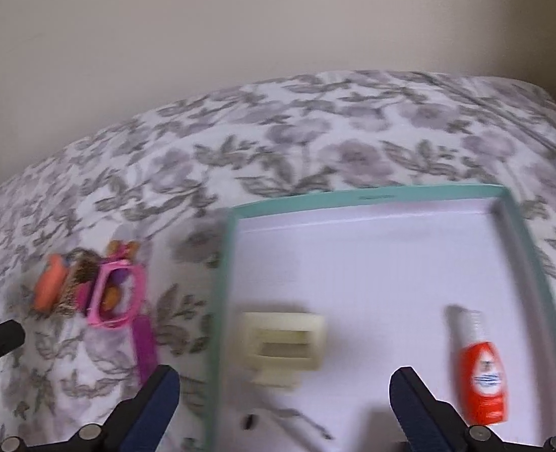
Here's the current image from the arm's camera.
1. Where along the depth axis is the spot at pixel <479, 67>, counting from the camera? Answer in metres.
Looks like 0.368 metres.
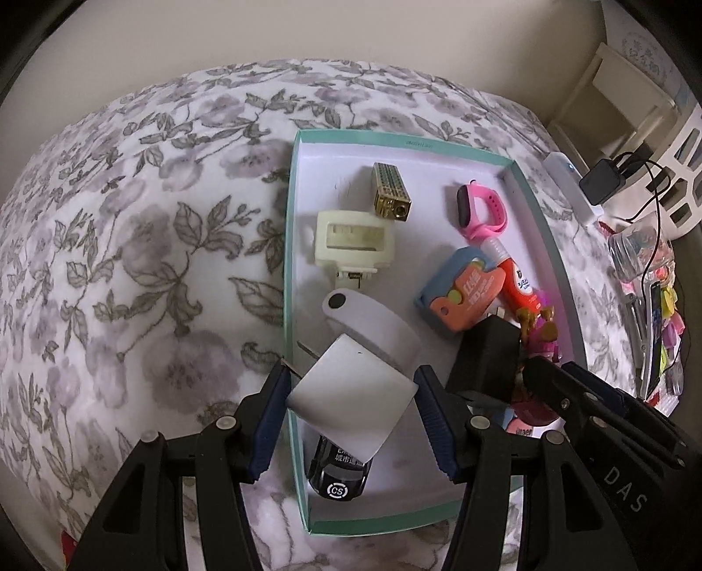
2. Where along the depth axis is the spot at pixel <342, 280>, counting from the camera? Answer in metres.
Looks like 0.177 metres.
